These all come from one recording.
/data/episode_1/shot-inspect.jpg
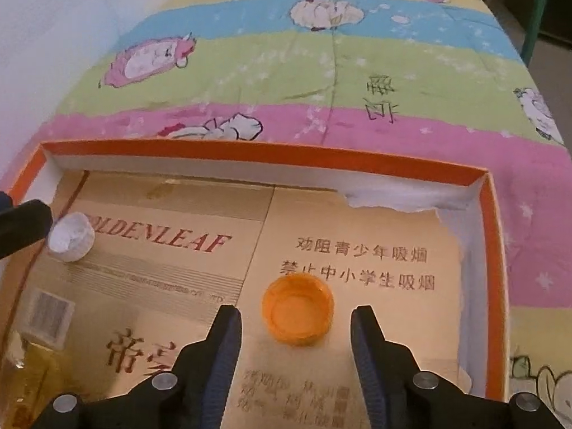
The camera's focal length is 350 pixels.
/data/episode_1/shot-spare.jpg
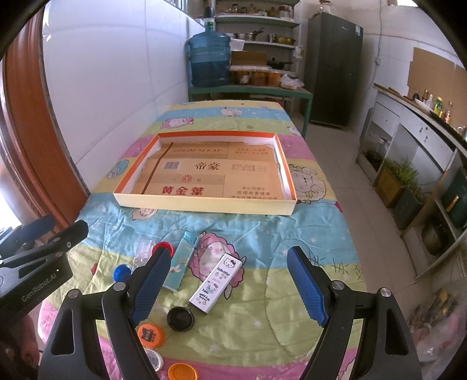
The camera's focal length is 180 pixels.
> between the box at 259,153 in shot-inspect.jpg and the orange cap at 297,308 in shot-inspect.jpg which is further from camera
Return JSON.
{"answer": "box"}
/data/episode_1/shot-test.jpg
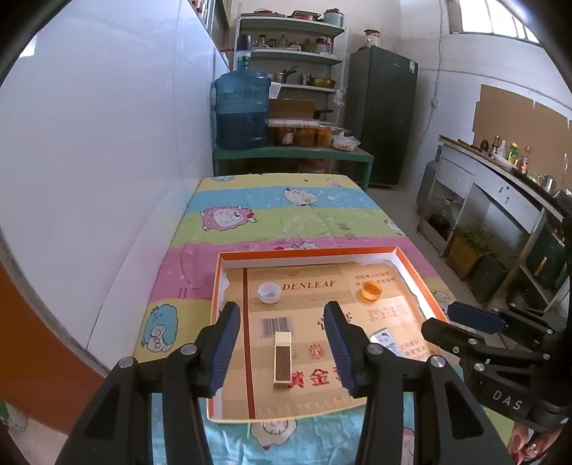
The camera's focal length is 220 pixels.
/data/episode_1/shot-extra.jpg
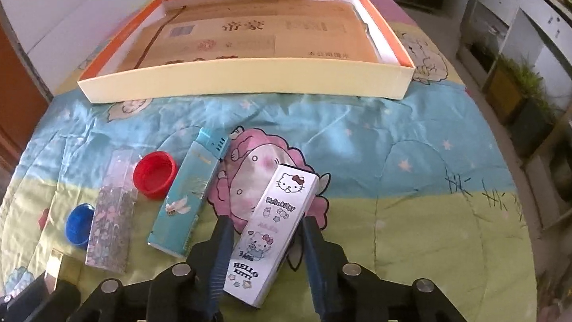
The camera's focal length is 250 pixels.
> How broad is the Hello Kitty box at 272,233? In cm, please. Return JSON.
{"answer_cm": 2.4}
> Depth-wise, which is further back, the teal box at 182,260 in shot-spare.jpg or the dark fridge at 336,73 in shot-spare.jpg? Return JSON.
{"answer": "dark fridge"}
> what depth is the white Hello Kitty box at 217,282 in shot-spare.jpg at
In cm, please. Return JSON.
{"answer_cm": 19.2}
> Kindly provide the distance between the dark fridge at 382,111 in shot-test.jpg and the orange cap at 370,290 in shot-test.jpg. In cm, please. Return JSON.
{"answer_cm": 205.0}
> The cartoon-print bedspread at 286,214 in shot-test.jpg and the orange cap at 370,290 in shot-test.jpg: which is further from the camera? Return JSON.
{"answer": "cartoon-print bedspread"}
